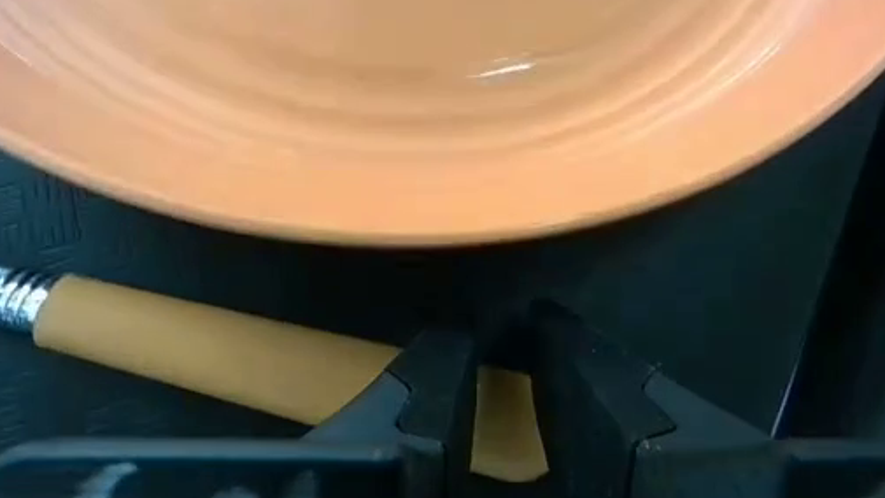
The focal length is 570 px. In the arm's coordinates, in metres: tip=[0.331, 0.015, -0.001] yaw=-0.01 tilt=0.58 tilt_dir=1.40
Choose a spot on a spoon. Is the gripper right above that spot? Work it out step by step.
Spoon: at (207, 351)
Spot straight below the gripper: (501, 328)
Error right in the picture: about -0.056 m
Error up in the picture: about -0.005 m
Picture right, in the arm's axes = (cos(yaw), sin(yaw)) = (cos(-0.01), sin(-0.01)) = (1.000, -0.010)
Picture up, in the arm's axes = (-sin(yaw), cos(yaw)) = (0.010, 1.000)
Move = error right * picture right + error up * picture up = -0.056 * (1.000, -0.010) + (-0.005) * (0.010, 1.000) = (-0.056, -0.004) m
Goal = tip + move = (0.331, 0.015) + (-0.056, -0.004) = (0.275, 0.011) m
Distance to move = sqrt((-0.056)^2 + (-0.004)^2) = 0.056 m
Lined up (within 0.02 m)? 0.056 >= 0.02, so no
